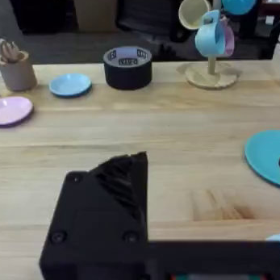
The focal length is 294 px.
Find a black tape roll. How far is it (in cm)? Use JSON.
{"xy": [127, 68], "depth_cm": 53.3}
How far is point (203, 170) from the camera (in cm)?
40.1
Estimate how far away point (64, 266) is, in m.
0.093
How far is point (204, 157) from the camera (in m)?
0.422
